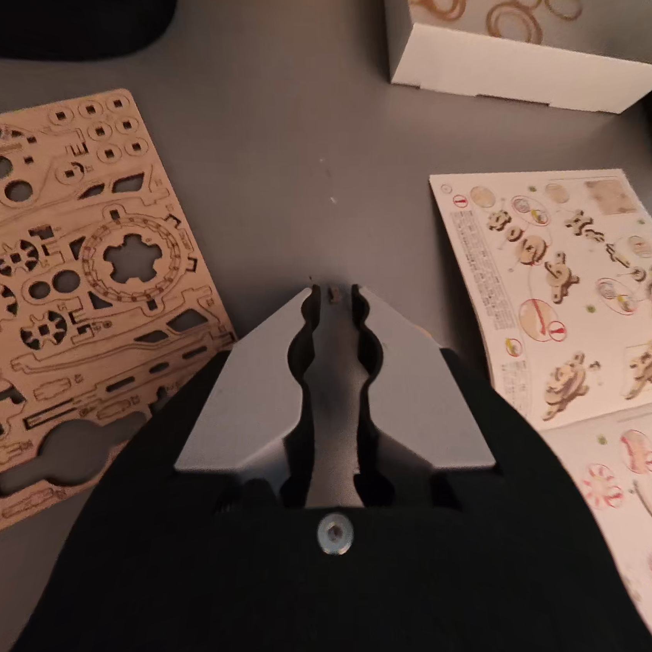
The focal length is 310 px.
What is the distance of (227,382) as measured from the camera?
0.086 metres

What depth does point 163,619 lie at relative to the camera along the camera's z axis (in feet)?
0.145

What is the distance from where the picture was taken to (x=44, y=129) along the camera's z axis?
0.482ft

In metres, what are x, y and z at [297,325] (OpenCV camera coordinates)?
(-0.009, -0.001, 0.106)

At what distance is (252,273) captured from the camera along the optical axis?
0.153m

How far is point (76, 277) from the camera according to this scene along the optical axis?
0.142m

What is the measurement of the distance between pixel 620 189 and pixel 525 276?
0.108 m

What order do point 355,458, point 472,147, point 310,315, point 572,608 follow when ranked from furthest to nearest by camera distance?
point 472,147 → point 355,458 → point 310,315 → point 572,608

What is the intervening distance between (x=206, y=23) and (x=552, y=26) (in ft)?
0.755

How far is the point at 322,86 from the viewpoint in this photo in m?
0.173

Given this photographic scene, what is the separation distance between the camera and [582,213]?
179mm

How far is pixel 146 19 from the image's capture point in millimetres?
154

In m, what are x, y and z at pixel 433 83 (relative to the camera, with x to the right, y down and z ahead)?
(0.065, -0.146, 0.179)

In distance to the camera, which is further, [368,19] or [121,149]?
[368,19]

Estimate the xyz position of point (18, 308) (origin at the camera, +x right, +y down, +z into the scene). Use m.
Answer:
(-0.126, -0.008, 0.135)

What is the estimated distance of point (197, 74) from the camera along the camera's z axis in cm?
16.3

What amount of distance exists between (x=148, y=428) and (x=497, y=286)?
0.523ft

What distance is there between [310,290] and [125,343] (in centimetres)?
8.3

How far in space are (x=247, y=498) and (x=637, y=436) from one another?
0.717 feet

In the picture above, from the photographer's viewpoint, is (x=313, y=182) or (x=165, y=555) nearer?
(x=165, y=555)

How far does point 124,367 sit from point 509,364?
0.175m

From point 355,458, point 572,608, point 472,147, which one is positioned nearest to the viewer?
point 572,608

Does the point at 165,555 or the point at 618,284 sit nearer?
the point at 165,555
